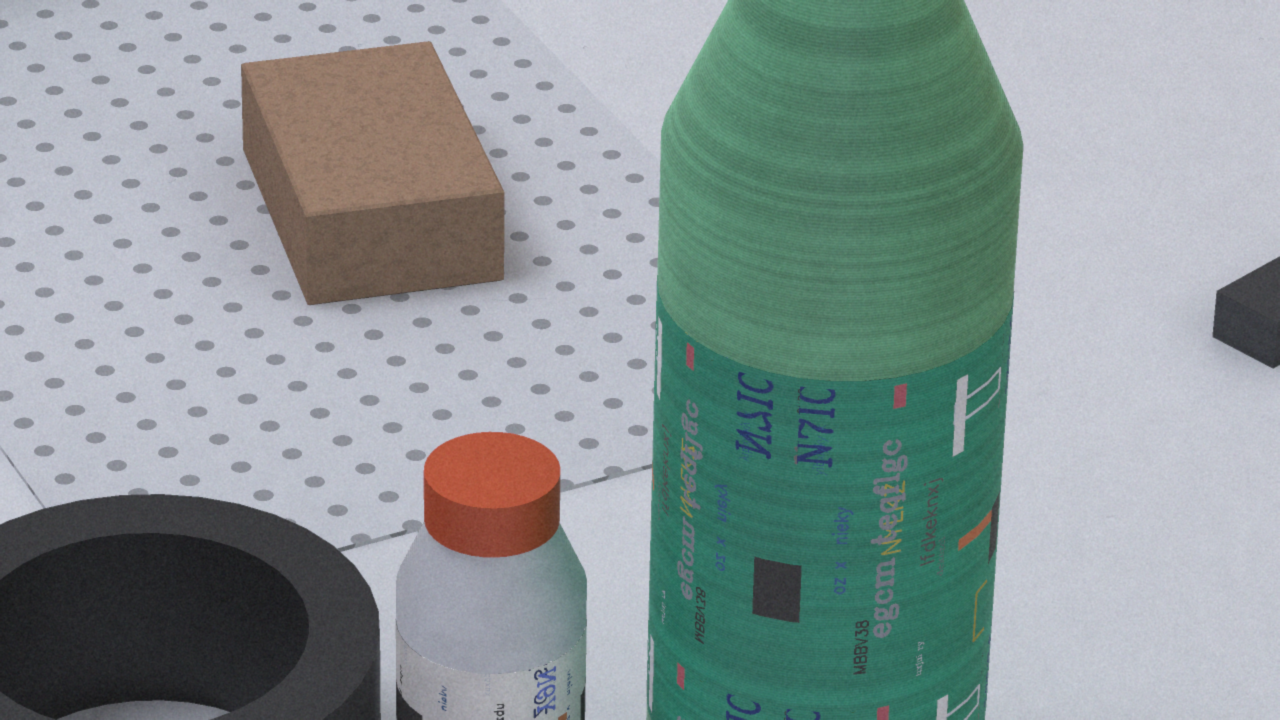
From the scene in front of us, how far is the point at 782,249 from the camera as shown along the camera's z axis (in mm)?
1108

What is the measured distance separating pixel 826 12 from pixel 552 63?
0.439 m

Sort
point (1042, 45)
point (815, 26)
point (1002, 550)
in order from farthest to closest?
point (1042, 45)
point (1002, 550)
point (815, 26)

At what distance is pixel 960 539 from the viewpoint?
1.158m

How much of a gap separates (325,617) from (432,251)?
0.711 feet

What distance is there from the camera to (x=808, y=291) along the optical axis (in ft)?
3.645

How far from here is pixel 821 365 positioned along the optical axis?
3.676ft

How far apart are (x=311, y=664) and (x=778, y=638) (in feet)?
0.374

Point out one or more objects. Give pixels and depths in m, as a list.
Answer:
- box [372, 173]: 1.422 m

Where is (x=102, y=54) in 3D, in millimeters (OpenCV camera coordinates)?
(-152, -86, 1530)

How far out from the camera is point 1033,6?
1566 mm

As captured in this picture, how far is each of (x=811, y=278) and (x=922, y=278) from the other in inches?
0.91

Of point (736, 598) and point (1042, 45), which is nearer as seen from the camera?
point (736, 598)

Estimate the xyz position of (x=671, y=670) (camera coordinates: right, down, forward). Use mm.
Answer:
(7, 68, 1186)

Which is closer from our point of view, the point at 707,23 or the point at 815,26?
the point at 815,26

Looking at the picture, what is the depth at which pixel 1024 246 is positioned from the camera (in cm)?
145.5

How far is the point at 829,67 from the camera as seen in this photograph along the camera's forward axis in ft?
3.600

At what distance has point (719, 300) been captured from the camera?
1.123 meters
